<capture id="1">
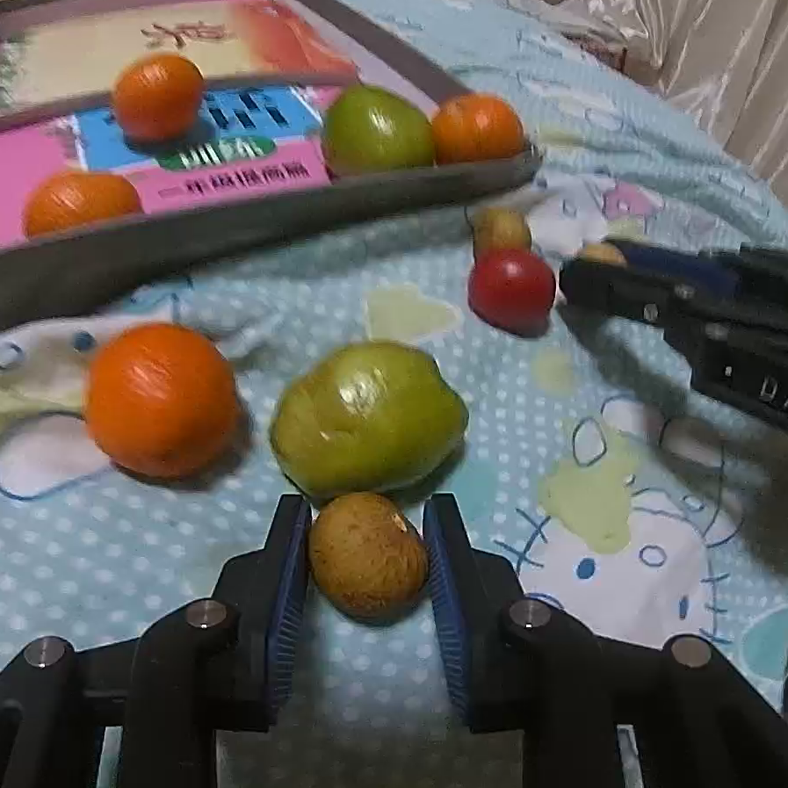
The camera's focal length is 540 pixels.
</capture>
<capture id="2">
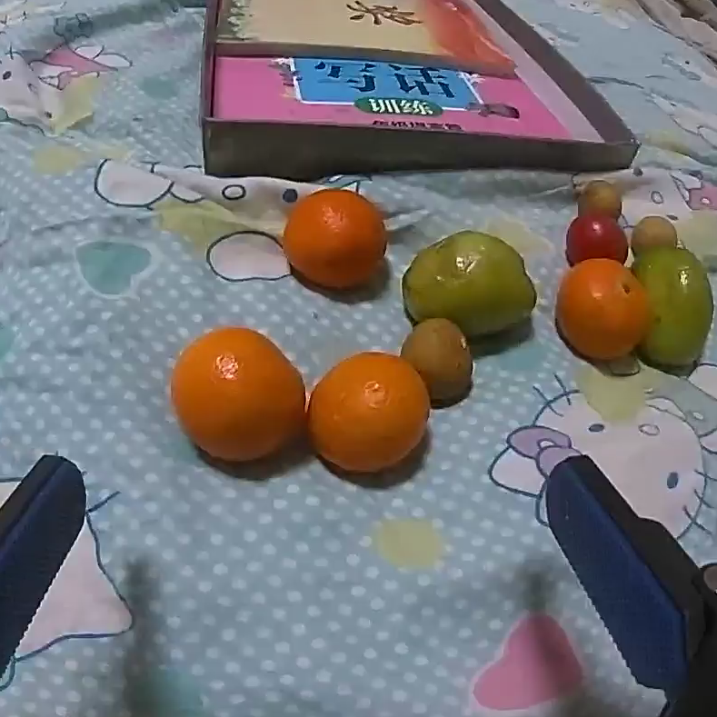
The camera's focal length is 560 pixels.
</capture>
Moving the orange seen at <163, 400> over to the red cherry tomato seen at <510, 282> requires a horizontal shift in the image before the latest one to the right.
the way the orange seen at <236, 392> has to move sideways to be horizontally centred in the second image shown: right.
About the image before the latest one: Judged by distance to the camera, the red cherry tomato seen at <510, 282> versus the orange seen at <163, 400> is farther.
